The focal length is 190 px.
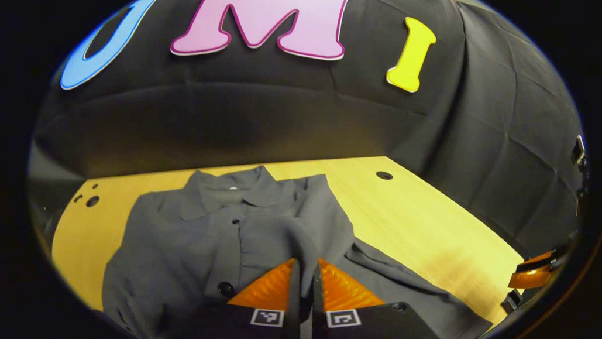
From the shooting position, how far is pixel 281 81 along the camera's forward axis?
0.352m

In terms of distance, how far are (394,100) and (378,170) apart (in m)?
0.245

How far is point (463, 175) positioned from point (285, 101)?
619 millimetres

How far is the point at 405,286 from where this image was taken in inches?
6.47

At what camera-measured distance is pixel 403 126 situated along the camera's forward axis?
0.555 m

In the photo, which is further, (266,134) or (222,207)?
(266,134)

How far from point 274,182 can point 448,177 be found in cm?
59.9

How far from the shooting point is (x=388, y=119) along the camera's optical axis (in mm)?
515

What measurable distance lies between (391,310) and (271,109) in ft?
1.382

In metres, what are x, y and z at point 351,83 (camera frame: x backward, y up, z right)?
(-0.399, 0.239, 0.121)

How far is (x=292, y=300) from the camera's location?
0.078m

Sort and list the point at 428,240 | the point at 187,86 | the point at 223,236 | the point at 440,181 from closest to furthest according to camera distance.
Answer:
the point at 223,236, the point at 428,240, the point at 187,86, the point at 440,181

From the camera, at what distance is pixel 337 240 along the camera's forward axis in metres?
0.232

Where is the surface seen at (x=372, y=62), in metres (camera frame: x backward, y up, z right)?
(-0.372, 0.307, 0.175)

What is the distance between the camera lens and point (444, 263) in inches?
7.83

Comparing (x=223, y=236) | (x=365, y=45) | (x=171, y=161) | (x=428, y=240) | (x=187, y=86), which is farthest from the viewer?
(x=171, y=161)

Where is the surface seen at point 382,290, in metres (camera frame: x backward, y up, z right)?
(-0.164, -0.163, 0.098)

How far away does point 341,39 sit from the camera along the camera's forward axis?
1.025ft

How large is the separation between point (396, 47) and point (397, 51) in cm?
1.4

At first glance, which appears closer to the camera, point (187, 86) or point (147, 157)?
point (187, 86)

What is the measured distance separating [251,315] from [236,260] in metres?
0.143

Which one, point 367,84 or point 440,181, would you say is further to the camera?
point 440,181

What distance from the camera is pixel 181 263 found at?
0.172 metres
